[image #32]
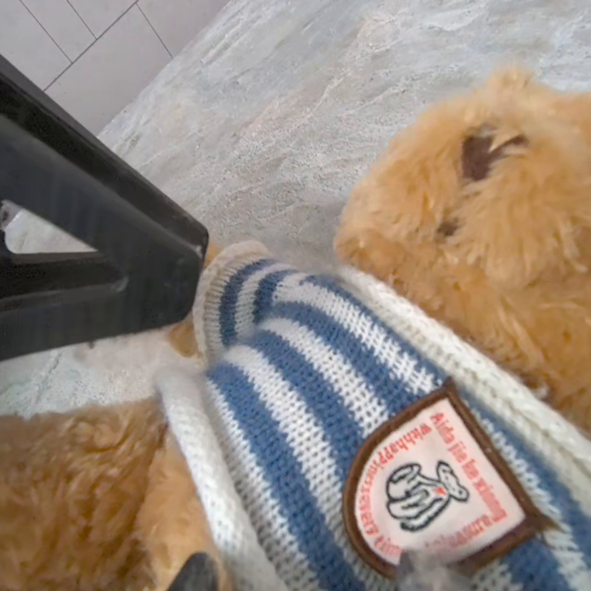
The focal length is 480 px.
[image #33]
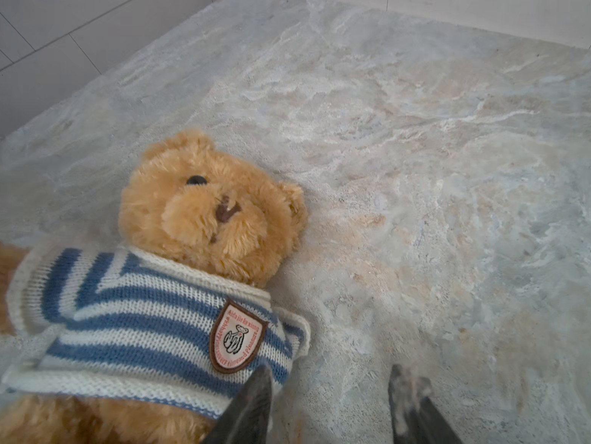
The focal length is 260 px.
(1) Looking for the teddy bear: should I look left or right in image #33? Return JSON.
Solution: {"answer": "left"}
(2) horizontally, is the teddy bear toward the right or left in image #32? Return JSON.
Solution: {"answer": "right"}
